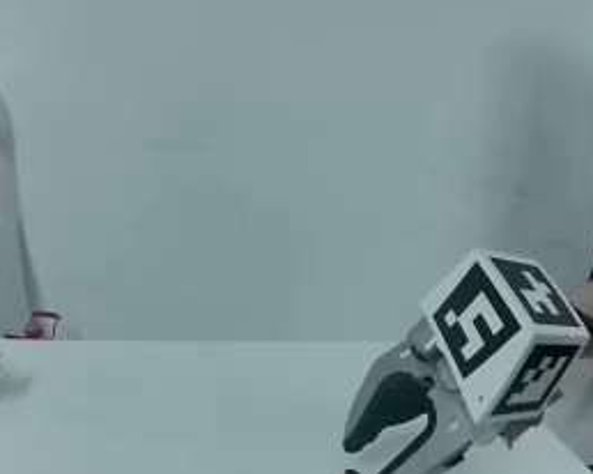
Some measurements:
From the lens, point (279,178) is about 95.1 centimeters away.
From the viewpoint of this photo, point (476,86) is 90.7 centimeters away.
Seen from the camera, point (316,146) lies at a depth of 93.7 centimeters.
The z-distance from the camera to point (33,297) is 100.2 centimeters.
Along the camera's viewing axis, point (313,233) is 98.3 centimeters out.
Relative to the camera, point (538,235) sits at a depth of 98.8 centimeters.
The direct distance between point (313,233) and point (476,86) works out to 59.1 centimeters.
